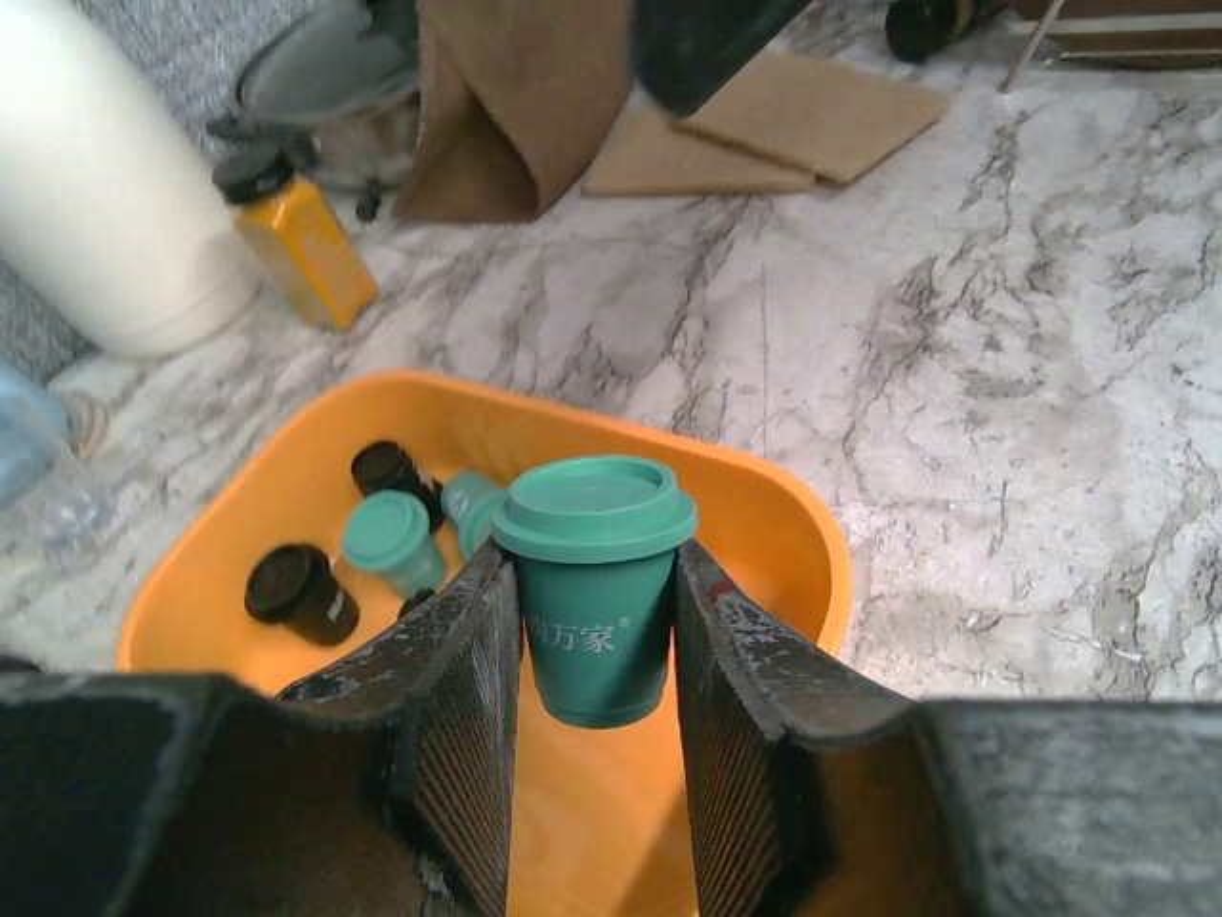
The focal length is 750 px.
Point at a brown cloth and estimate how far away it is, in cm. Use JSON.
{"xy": [524, 77], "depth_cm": 48.0}
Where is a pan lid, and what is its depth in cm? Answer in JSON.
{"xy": [350, 56], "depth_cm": 56.4}
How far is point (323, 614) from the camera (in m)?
0.300
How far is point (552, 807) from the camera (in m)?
0.256
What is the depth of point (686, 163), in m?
0.475
